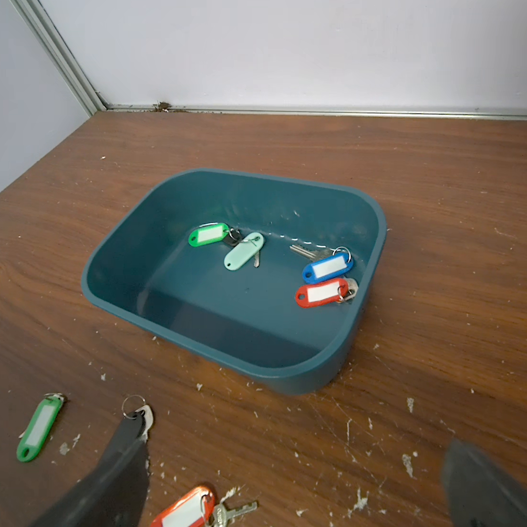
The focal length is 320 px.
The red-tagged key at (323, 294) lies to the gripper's right.
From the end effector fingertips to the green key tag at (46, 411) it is 29.7 centimeters.
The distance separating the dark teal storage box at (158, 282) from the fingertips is 29.8 centimeters.
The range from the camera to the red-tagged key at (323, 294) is 29.3 centimeters.
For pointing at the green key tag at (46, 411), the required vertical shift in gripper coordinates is down.
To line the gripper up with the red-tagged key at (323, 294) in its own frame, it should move 3.7 centimeters right and 5.3 centimeters down.
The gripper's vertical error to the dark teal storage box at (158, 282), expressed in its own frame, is 7.3 centimeters down.
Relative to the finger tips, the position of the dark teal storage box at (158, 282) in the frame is higher.
